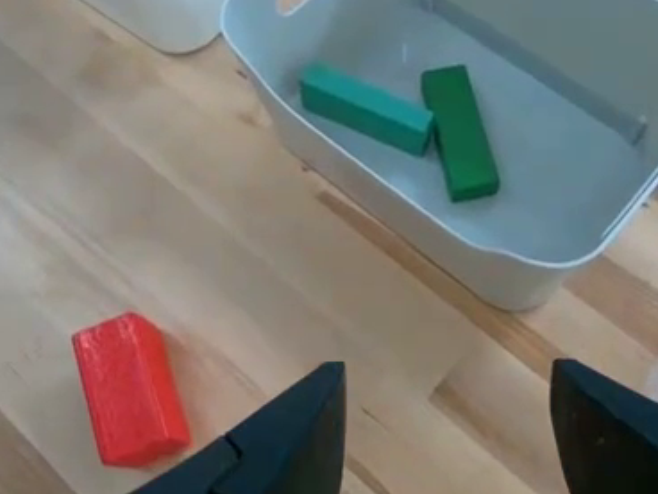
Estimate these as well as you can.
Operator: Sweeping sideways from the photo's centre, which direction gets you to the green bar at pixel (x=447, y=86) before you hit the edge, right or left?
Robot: right
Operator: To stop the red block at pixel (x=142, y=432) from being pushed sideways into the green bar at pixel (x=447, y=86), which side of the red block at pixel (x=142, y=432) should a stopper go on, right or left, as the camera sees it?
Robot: right
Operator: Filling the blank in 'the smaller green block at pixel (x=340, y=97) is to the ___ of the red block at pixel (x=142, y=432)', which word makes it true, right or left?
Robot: right
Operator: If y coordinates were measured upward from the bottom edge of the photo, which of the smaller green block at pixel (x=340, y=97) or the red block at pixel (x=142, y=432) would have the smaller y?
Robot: the red block
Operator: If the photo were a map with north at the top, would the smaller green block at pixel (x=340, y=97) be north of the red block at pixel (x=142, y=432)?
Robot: yes
